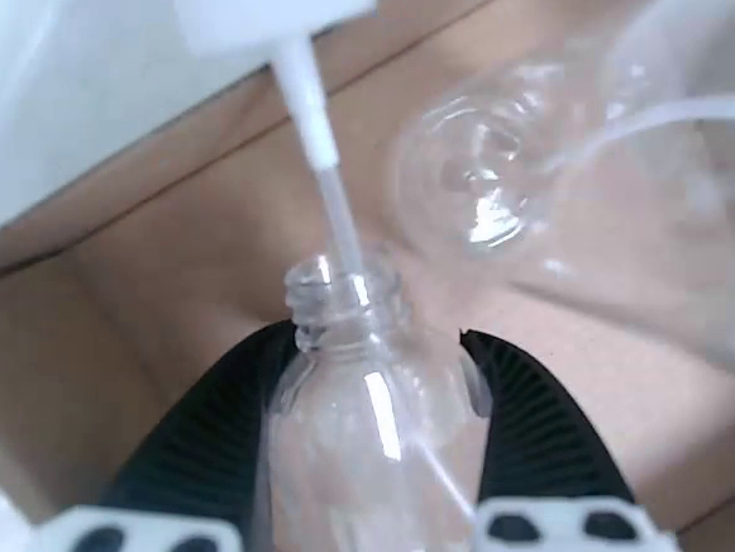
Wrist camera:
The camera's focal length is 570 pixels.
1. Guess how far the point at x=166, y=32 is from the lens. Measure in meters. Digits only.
0.125
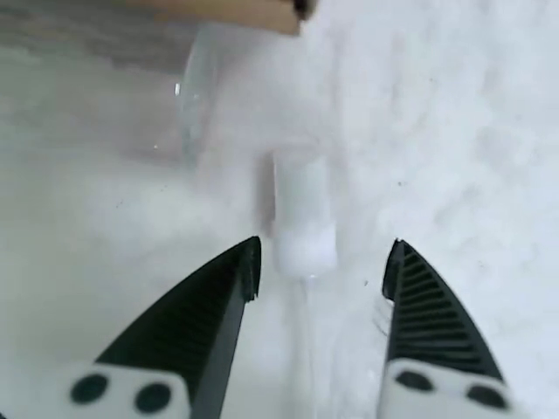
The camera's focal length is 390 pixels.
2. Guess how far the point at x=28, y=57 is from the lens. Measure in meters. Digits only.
0.124
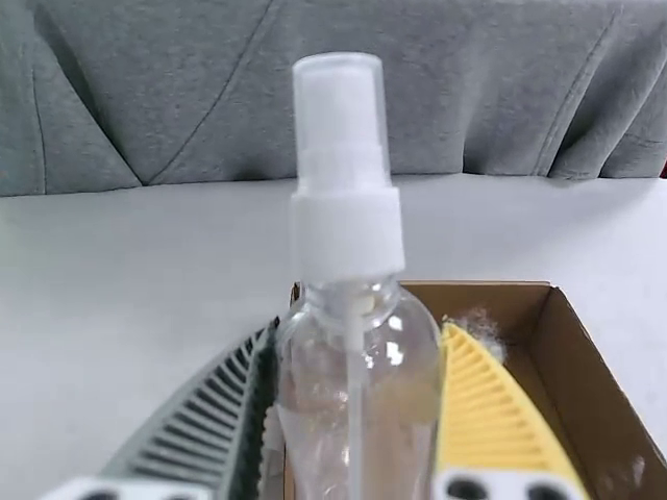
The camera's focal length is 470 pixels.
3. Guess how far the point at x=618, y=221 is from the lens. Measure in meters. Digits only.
0.455
